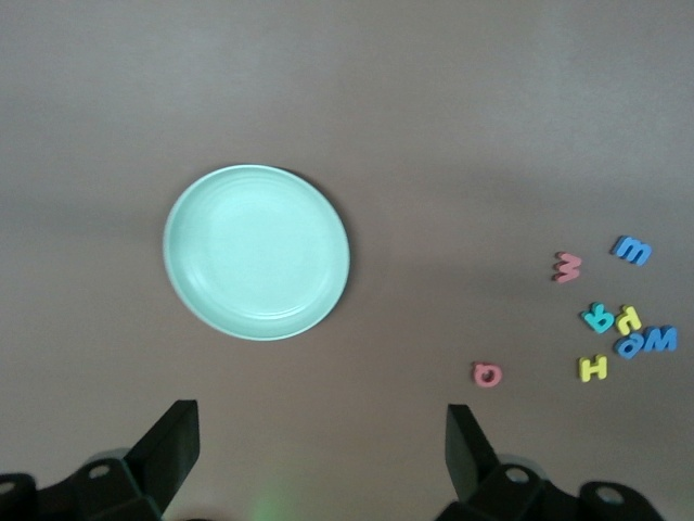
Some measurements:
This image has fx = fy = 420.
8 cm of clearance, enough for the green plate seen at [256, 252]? No.
